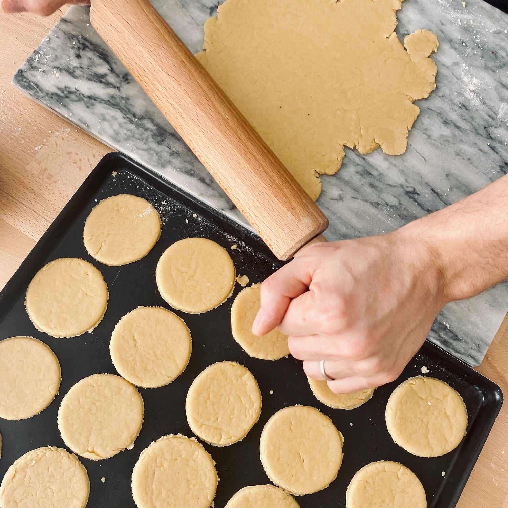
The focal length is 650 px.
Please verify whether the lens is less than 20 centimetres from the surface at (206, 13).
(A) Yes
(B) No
B

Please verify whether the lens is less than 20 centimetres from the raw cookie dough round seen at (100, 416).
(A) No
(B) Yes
A

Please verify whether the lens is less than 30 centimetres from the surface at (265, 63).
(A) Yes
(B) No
B

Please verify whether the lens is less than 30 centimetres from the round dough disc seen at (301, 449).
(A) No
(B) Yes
A

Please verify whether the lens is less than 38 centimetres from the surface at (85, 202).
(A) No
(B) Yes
A

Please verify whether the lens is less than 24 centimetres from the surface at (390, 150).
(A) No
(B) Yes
A

